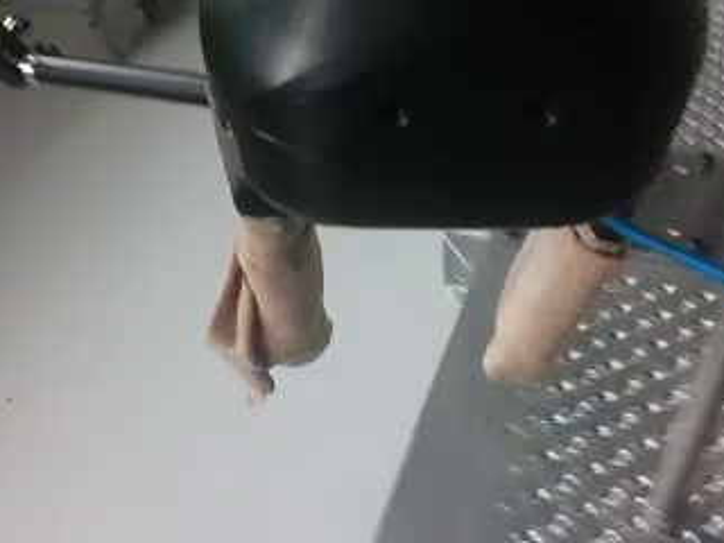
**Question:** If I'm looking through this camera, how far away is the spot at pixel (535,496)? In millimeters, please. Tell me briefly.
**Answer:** I'd estimate 300 millimeters.

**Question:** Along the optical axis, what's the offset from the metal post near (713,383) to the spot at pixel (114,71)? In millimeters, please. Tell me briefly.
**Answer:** Just about 452 millimeters.

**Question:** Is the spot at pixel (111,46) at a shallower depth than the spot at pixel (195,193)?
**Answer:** No.

